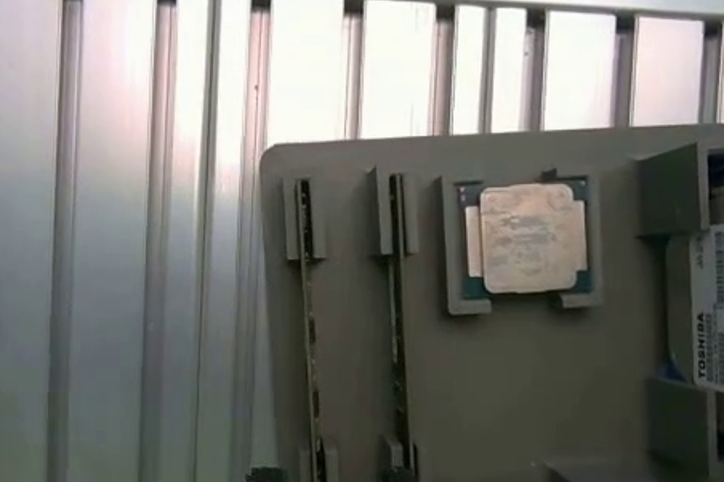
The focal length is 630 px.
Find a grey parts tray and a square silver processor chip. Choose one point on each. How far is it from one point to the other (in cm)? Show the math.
Grey parts tray: pixel (508, 385), depth ~ 26.8 cm
Square silver processor chip: pixel (532, 221), depth ~ 25.4 cm
Offset in the image plane ~ 6.8 cm
Depth offset = 26.8 - 25.4 = 1.4 cm
Distance = sqrt(offset in the image plane**2 + depth offset**2) = sqrt(6.8**2 + 1.4**2) = 6.9 cm
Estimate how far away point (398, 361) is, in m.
0.26
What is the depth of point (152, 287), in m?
0.27
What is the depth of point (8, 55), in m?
0.27
